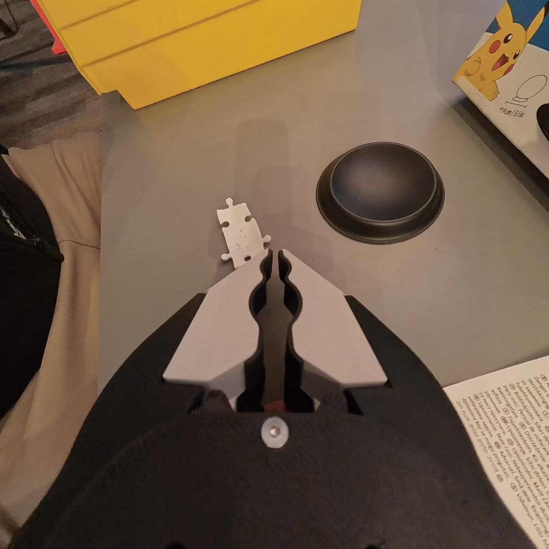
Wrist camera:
From the lens, the printed leaflet @ (505,431) is about 12 cm away.
From the round black stand @ (380,193) to the grey table @ (386,282) it is 6 cm.
Along the camera's viewing axis, the spot at (407,241) is 16 cm out.
From the camera's viewpoint, the closer of the spot at (312,138) and the round black stand @ (380,193) is the round black stand @ (380,193).
The distance between the lens and the puzzle box @ (505,59) is 15 cm.
